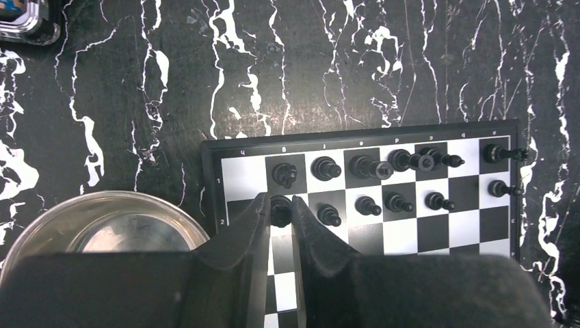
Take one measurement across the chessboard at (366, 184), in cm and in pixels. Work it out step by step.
Actual size ≈ 25.6 cm
Opposite edges: (206, 179), (520, 190)
Size in pixels = √((520 − 206)² + (190 − 179)²) = 314 px
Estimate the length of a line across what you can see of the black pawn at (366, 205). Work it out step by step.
Actual size ≈ 2.0 cm
Opposite edges: (355, 205), (380, 206)
Size in pixels = √((380 − 355)² + (206 − 205)²) = 25 px
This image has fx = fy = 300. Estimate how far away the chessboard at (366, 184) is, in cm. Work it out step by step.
Distance = focal length × actual size / size in pixels = 300 × 25.6 / 314 = 24.5 cm
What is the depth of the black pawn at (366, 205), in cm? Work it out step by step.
Distance = focal length × actual size / size in pixels = 300 × 2.0 / 25 = 24.0 cm
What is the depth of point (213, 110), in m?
0.235
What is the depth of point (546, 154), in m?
0.293
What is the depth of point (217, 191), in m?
0.224
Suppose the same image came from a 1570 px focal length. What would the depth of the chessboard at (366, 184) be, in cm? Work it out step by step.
Distance = focal length × actual size / size in pixels = 1570 × 25.6 / 314 = 128.0 cm
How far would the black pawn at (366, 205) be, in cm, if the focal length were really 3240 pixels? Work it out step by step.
Distance = focal length × actual size / size in pixels = 3240 × 2.0 / 25 = 259.2 cm
